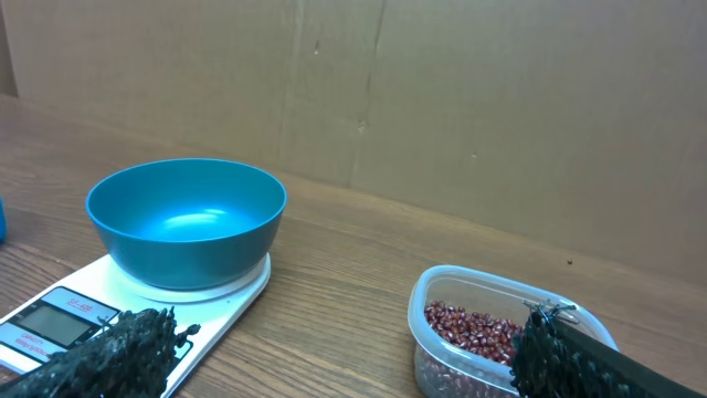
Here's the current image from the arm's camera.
teleop check: sideways distance from claw to the blue bowl at <185, 213>? Roughly is fine. Use a full sentence.
Answer: Centering the tool tip on the blue bowl at <185, 213> calls for a sideways translation of 0.18 m to the left.
For alignment with the white scale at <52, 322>, what lateral step should the arm take? Roughly is fine. Use a full sentence.
Answer: Measured left/right from the fingertips, the white scale sits 0.23 m to the left.
So how far away from us is the blue bowl at <185, 213> in this picture? Roughly is fine. Use a full sentence.
Answer: Relative to the camera, the blue bowl at <185, 213> sits at a depth of 0.40 m.
